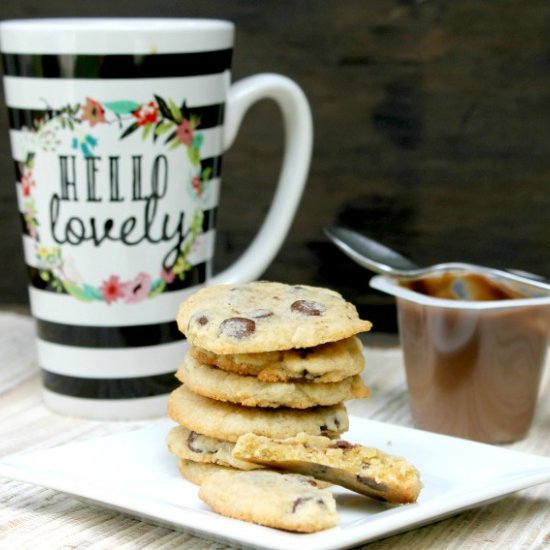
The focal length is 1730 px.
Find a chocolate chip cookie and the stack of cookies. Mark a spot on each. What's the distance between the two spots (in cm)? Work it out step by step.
Chocolate chip cookie: pixel (267, 317), depth ≈ 54.1 cm
Stack of cookies: pixel (264, 395), depth ≈ 53.5 cm
Gap in the image plane ≈ 2.4 cm
Depth gap = 54.1 - 53.5 = 0.6 cm
Distance = √(gap in the image plane² + depth gap²) = √(2.4² + 0.6²) = 2.5 cm
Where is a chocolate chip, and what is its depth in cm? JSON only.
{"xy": [238, 327], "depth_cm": 53.6}
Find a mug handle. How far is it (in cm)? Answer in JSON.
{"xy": [288, 169], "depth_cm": 68.1}
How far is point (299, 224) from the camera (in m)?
0.789
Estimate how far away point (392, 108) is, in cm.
76.2
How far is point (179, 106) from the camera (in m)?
0.628
